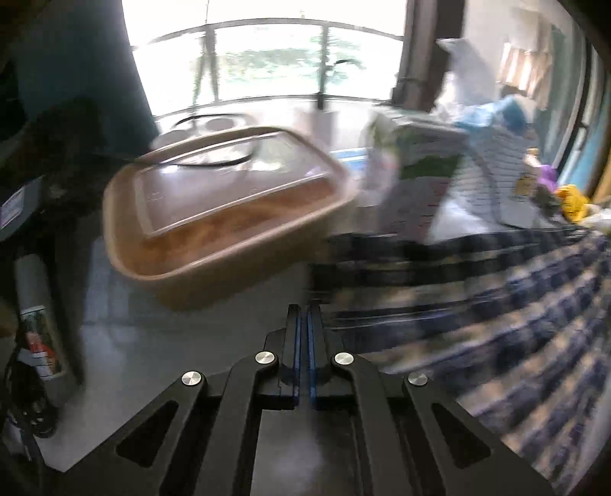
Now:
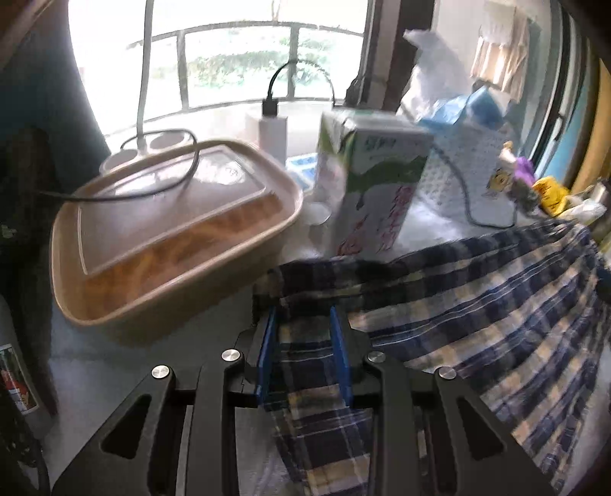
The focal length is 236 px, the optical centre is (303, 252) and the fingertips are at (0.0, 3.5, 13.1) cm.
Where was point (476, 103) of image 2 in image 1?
[504, 109]
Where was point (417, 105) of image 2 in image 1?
[452, 107]
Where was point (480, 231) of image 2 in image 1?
[507, 229]
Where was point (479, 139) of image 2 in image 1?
[507, 143]
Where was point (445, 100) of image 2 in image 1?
[477, 105]
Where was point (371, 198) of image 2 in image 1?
[415, 188]
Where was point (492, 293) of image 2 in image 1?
[517, 283]
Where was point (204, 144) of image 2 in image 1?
[259, 130]
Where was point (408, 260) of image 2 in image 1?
[446, 245]
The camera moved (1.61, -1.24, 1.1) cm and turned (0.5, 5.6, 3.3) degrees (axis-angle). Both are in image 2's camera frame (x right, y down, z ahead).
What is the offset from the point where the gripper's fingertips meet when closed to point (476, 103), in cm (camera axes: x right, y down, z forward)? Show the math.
Match in image 1: (504, 109)
Lens distortion: too large to triangulate
Depth by eye: about 14.1 cm
Right of the camera: about 16.1 cm
Down from the camera: about -13.9 cm
From the fingertips = (right, down, depth) - fingertips = (16.1, -13.9, 14.1) - (0.0, 3.5, 13.1) = (16.1, -17.4, 1.0) cm
Is that point where the fingertips would close? no
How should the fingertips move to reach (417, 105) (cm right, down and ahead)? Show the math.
Match in image 1: (452, 107)
Lens distortion: too large to triangulate
Depth by eye: about 19.4 cm
Right of the camera: about 12.2 cm
Down from the camera: about -15.8 cm
From the fingertips = (right, down, depth) - fingertips = (12.2, -15.8, 19.4) - (0.0, 3.5, 13.1) = (12.2, -19.3, 6.3) cm
Is that point where the fingertips would close? no
